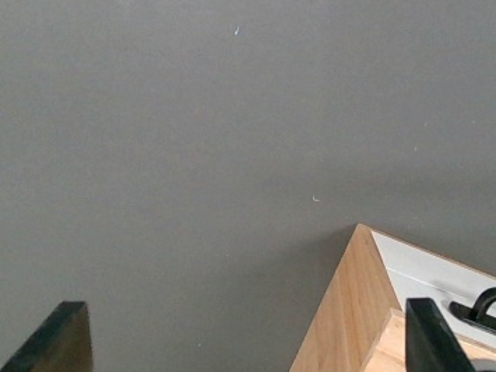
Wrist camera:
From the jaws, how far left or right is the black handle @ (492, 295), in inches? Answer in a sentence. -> The lateral move that lines the hand up with the black handle is 7.4 inches to the right.
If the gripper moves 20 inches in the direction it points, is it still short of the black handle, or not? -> no
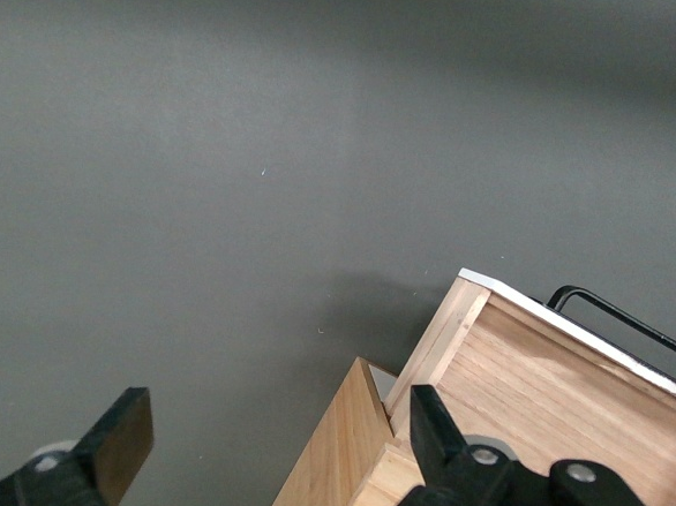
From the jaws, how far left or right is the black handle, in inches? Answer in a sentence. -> The lateral move that lines the hand up with the black handle is 9.2 inches to the right.
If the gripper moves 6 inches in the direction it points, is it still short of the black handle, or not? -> yes
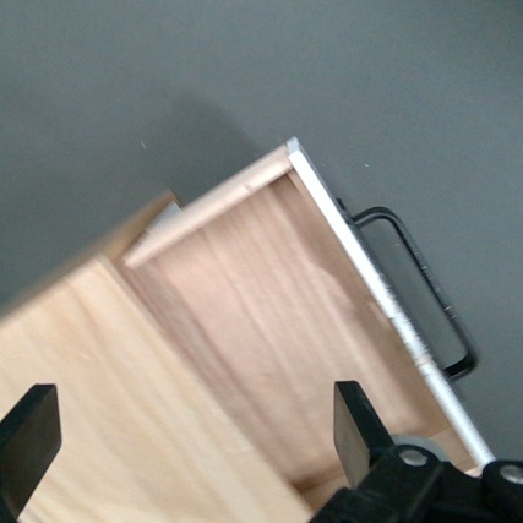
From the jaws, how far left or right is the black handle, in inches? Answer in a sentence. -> The lateral move that lines the hand up with the black handle is 7.9 inches to the right.
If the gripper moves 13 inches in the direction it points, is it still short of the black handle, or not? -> no
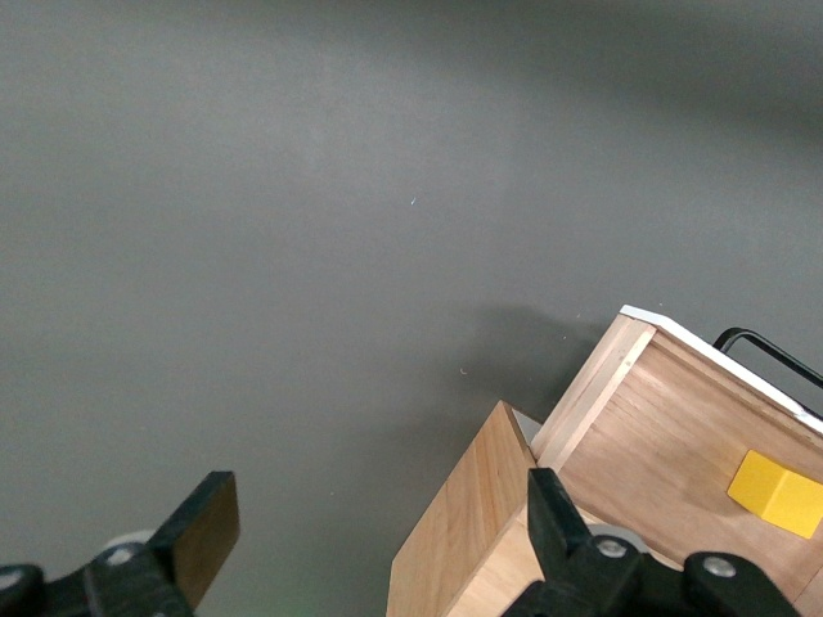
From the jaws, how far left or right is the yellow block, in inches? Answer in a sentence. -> The lateral move that lines the hand up with the yellow block is 12.8 inches to the right.
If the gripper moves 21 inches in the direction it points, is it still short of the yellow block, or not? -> no
